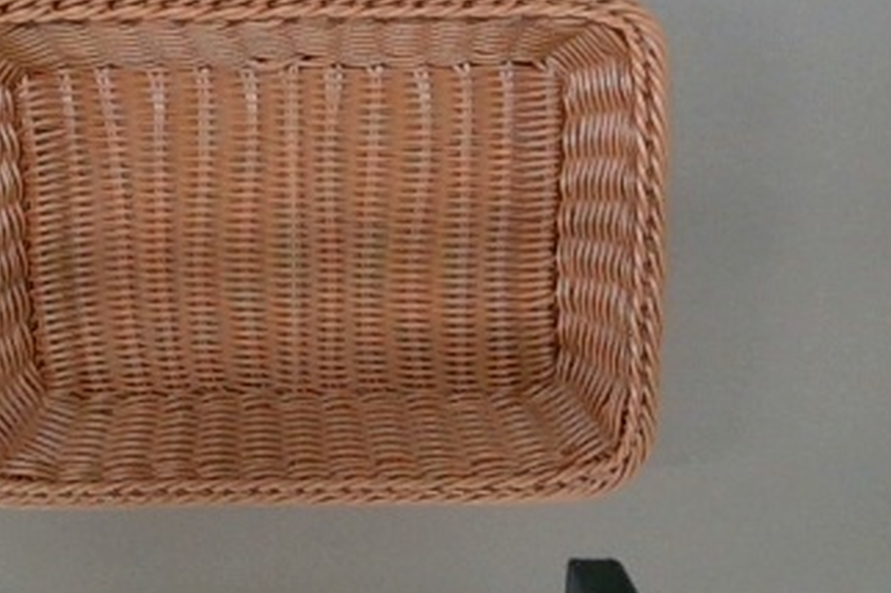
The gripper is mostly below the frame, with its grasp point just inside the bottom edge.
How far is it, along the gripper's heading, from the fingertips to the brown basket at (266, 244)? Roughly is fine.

Around 0.38 meters forward.

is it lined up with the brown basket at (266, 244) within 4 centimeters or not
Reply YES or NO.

YES

